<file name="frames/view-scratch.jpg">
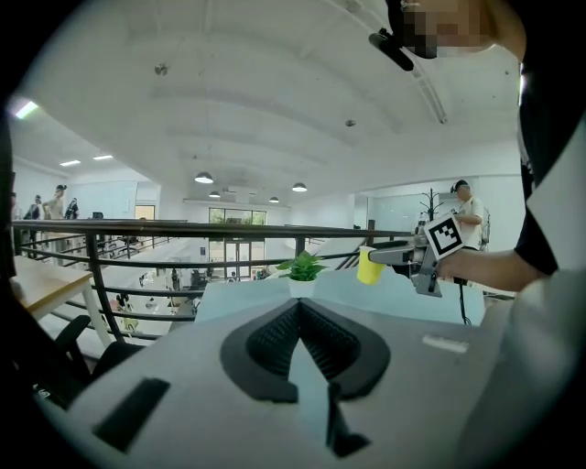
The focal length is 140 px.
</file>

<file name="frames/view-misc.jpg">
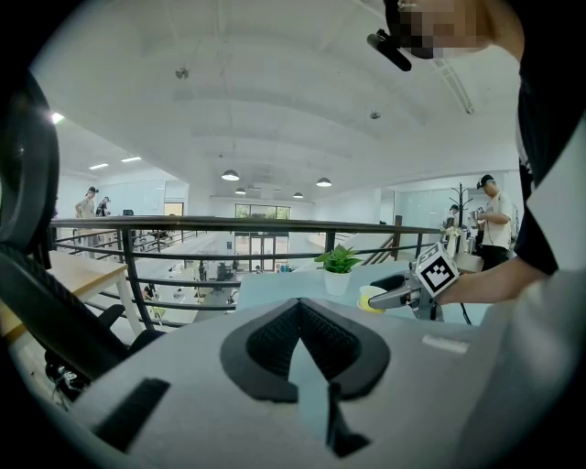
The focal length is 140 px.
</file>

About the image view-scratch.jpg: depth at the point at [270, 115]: 9.1 ft.
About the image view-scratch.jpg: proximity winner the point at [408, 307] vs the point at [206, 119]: The point at [408, 307].
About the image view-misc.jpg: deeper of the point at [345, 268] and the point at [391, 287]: The point at [345, 268].
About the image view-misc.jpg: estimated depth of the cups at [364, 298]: 1.0 ft.
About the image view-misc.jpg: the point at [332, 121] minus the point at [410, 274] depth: 9.0 ft.
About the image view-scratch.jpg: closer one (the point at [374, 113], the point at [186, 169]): The point at [374, 113].
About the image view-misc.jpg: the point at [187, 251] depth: 11.4 ft.
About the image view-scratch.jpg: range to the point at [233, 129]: 10.4 ft.
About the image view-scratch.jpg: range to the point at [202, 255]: 21.8 ft.
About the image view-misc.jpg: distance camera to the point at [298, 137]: 12.8 ft.
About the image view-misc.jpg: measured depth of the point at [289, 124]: 10.7 ft.
